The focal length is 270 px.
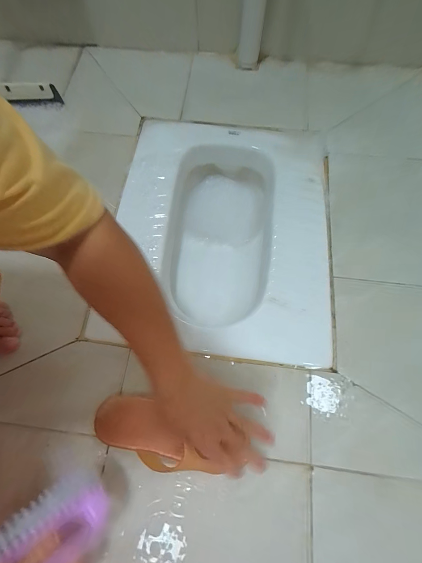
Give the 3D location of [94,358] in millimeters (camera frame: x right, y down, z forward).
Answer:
(-198, 130, 451)

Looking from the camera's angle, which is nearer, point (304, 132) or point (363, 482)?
point (363, 482)

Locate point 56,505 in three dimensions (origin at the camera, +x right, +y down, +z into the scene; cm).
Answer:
(-17.1, 24.8, 29.4)

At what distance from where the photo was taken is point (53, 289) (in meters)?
0.497

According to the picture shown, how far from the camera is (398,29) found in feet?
2.007

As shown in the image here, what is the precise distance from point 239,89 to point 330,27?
331mm

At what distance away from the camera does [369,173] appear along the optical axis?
61.0cm

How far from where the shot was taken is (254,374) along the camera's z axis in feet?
1.438

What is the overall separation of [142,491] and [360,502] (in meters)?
0.307

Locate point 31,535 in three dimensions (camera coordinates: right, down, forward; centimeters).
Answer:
(-18.6, 26.4, 27.6)

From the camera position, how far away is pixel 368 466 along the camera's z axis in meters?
0.389

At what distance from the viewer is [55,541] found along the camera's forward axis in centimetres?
27.3

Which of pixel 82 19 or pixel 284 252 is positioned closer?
pixel 284 252

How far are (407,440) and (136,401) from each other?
41.6cm

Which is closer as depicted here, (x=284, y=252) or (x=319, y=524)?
(x=319, y=524)

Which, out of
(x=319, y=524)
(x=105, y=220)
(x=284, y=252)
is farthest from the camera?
(x=284, y=252)

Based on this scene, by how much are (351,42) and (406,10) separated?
12.1cm

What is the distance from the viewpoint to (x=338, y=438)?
0.404m

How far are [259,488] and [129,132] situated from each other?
74.3 centimetres

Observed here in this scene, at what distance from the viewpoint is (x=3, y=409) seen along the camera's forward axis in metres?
0.418

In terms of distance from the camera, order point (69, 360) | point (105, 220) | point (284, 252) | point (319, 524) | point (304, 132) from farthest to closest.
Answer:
point (304, 132)
point (284, 252)
point (69, 360)
point (319, 524)
point (105, 220)

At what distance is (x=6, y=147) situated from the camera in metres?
0.172

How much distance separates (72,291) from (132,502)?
1.160 feet
